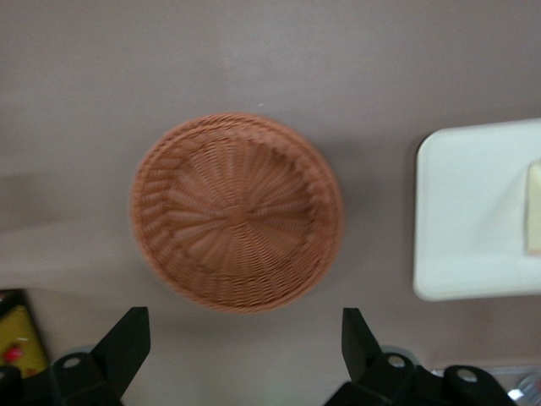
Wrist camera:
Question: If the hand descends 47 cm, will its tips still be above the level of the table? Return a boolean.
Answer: false

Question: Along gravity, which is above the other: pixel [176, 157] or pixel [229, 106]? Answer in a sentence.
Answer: It's pixel [176, 157].

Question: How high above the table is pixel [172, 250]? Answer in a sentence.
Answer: It's 2.2 cm up.

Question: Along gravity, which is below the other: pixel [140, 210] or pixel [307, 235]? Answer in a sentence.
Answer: It's pixel [307, 235].

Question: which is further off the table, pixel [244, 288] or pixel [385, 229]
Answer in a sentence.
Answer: It's pixel [244, 288].

